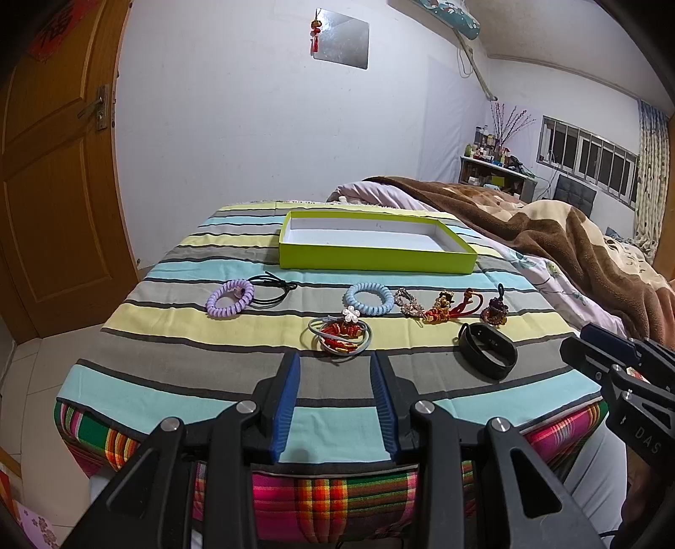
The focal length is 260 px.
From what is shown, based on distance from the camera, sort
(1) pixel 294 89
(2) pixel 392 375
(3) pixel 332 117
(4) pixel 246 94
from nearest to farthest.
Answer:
(2) pixel 392 375
(4) pixel 246 94
(1) pixel 294 89
(3) pixel 332 117

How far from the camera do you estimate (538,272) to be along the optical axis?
1.581 ft

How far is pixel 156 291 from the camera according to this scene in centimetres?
26.4

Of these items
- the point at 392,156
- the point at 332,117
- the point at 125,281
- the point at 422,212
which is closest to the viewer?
the point at 422,212

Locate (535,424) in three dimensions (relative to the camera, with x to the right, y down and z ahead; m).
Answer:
(0.161, 0.107, 0.139)

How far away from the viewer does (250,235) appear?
1.354 feet

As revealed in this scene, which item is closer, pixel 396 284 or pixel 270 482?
pixel 270 482

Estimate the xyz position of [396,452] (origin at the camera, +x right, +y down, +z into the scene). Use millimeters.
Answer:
(19, 48, 65)

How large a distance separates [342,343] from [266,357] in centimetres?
6.3

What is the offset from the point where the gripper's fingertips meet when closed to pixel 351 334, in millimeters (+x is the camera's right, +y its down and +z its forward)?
(16, 5, 97)

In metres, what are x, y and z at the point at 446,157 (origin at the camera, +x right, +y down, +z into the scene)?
(1.035, -1.216, 1.995)

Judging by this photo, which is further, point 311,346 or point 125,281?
point 125,281

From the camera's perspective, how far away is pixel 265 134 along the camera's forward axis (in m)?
1.174

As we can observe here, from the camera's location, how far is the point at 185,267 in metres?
0.315

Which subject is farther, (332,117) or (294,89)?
(332,117)

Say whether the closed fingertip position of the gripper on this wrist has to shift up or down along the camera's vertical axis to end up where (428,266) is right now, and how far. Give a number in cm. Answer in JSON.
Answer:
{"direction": "up", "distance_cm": 6.7}

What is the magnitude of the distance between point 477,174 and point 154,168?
2.724 m

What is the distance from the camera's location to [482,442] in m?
0.062

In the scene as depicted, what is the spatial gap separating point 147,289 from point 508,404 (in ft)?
1.320

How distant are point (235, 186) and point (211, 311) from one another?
1.225m

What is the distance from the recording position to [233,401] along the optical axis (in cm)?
16.2

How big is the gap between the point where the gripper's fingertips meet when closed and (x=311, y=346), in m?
0.091

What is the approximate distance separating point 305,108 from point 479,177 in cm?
190.5

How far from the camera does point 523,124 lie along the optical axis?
1.694 metres

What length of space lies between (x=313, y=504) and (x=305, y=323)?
0.162m

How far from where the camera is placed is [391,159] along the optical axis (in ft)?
5.570

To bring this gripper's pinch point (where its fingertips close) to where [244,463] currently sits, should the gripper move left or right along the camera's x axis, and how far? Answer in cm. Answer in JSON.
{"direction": "left", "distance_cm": 2.4}
